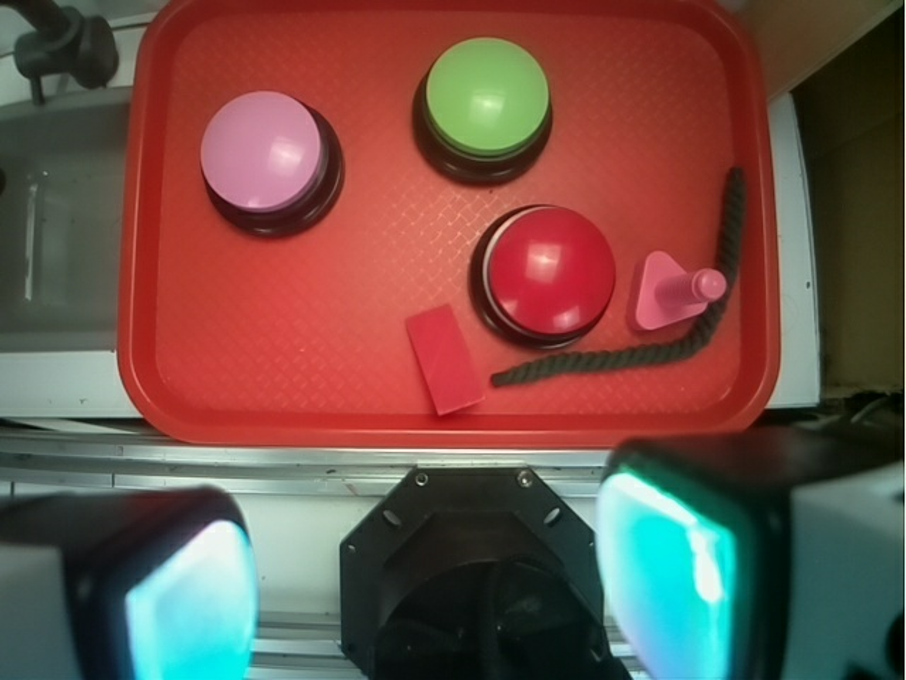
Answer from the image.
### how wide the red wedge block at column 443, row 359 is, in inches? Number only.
1.2

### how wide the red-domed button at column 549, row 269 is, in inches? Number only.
2.9

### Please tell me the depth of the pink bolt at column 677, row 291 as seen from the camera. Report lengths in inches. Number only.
10.6

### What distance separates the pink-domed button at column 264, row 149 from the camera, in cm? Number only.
25.5

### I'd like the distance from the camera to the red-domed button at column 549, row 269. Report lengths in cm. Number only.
25.8

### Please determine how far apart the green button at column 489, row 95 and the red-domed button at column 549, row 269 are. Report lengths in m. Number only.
0.105

